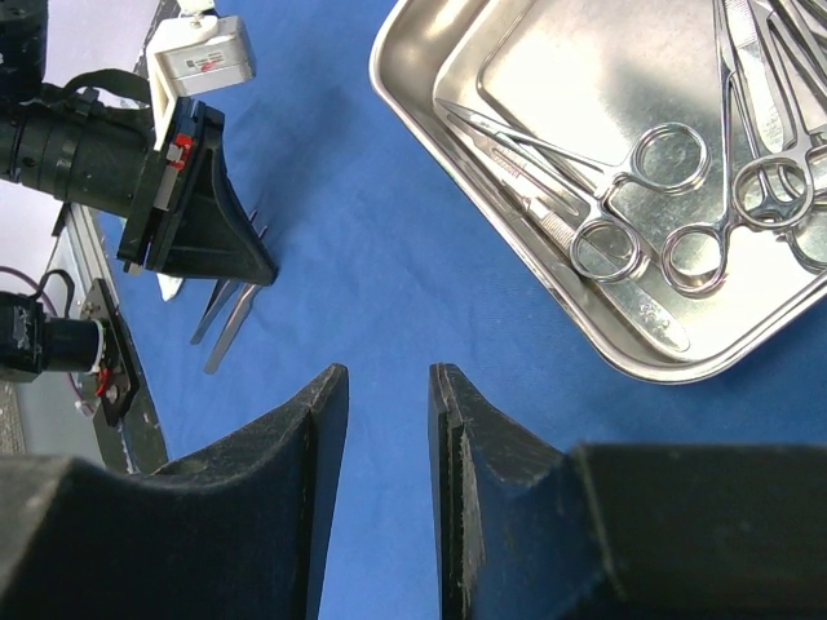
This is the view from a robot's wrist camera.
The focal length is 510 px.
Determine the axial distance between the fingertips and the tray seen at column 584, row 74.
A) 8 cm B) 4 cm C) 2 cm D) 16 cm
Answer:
D
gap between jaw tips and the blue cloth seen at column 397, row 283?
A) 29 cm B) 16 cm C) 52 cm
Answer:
B
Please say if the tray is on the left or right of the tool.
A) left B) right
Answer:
B
